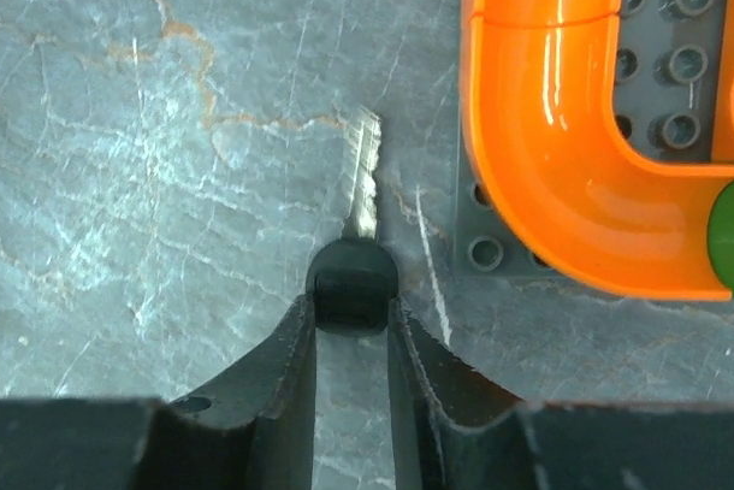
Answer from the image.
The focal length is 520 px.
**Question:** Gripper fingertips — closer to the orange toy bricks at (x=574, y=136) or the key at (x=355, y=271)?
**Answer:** The key.

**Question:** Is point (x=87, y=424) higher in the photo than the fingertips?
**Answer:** No.

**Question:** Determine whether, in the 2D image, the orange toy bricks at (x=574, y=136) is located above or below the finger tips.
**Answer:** Above.

